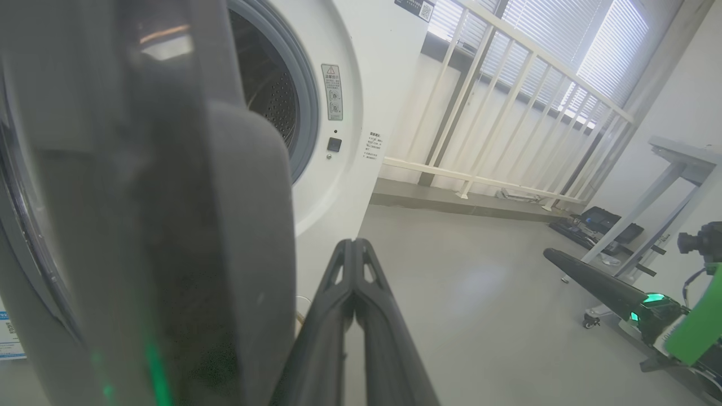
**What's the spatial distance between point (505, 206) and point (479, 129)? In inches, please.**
20.3

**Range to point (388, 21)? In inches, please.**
14.9

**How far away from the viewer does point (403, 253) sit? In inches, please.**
42.4

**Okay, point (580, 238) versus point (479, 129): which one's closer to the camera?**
point (479, 129)

